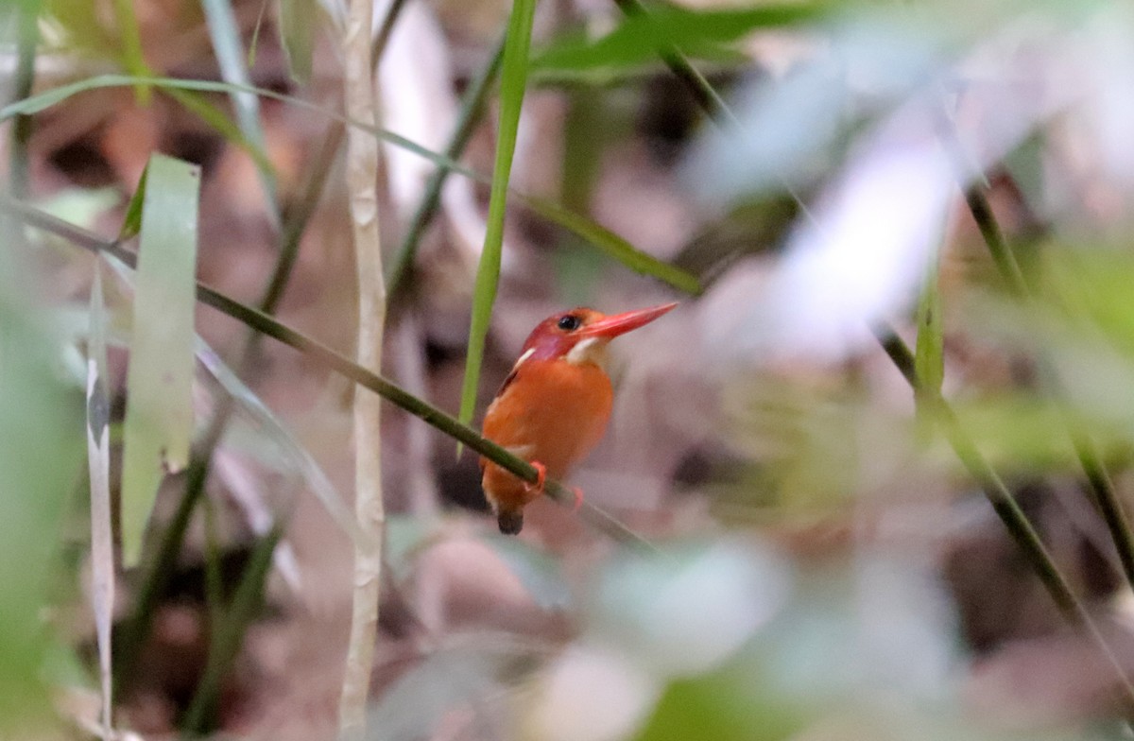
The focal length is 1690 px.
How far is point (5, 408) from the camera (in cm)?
50.5
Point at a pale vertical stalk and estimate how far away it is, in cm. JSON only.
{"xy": [100, 496], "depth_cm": 53.7}
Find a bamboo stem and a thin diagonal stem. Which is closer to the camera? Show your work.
Bamboo stem: pixel (345, 370), depth ≈ 50.3 cm
Thin diagonal stem: pixel (442, 173), depth ≈ 75.2 cm
Depths: 50.3 < 75.2
Answer: bamboo stem
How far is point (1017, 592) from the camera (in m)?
1.060
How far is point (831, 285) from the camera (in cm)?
56.6
